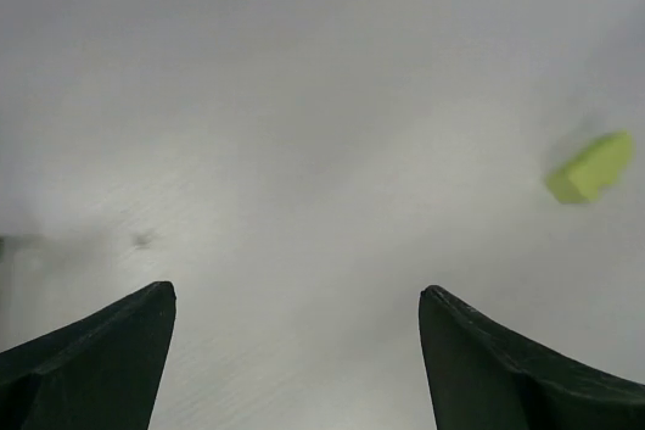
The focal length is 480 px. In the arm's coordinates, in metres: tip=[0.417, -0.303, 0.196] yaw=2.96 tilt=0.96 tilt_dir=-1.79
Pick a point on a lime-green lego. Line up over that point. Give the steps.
Lime-green lego: at (578, 183)
Spot straight below the gripper: (291, 284)
Offset right in the image ≈ 0.183 m
Offset up in the image ≈ 0.064 m
Image right, in the arm's axes = (cos(yaw), sin(yaw)) = (cos(2.96), sin(2.96)) = (-0.984, 0.181)
Image up, in the arm's axes = (-sin(yaw), cos(yaw)) = (-0.181, -0.984)
Move = offset right × image right + offset up × image up = 0.183 × (-0.984, 0.181) + 0.064 × (-0.181, -0.984) = (-0.192, -0.030) m
Goal = tip + move = (0.417, -0.303) + (-0.192, -0.030) = (0.225, -0.333) m
Length of the move = √((-0.192)² + (-0.030)²) = 0.194 m
Lined up before the move (within 0.02 m)? 0.194 ≥ 0.02, so no
